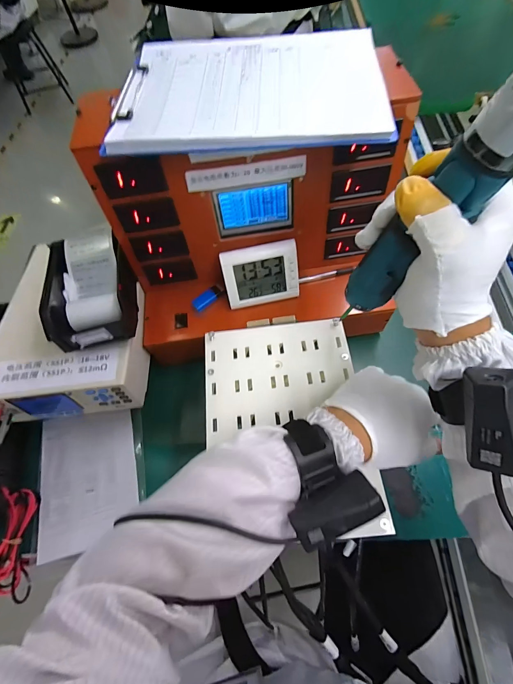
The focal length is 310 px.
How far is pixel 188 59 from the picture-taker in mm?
406

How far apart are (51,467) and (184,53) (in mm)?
626

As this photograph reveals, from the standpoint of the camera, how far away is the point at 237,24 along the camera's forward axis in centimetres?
88.9

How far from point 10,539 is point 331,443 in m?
0.466

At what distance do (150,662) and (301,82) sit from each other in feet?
1.792

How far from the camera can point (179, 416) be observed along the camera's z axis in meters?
0.518

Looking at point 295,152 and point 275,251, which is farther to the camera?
point 275,251

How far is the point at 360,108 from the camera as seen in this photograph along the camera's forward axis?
1.095ft

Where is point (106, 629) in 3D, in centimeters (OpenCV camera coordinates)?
(-9.4, 18.1, 19.8)

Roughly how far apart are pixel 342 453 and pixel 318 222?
13.11 inches

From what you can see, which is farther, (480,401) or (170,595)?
(170,595)

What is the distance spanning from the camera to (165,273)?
51.1 centimetres

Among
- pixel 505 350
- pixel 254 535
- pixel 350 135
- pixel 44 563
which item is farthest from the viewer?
pixel 44 563

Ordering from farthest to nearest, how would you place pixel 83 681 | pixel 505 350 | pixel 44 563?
pixel 44 563
pixel 505 350
pixel 83 681

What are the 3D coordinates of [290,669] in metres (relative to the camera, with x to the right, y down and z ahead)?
(0.039, 0.377, 0.361)

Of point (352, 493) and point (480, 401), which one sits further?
point (352, 493)

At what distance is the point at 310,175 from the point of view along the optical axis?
1.343 feet

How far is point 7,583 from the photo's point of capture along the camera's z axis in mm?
419

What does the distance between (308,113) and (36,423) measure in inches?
23.71

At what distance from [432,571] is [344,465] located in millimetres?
407

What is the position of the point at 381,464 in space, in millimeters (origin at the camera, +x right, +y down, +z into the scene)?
(124, 122, 311)

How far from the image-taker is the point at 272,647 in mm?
407

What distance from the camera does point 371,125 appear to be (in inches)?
12.70
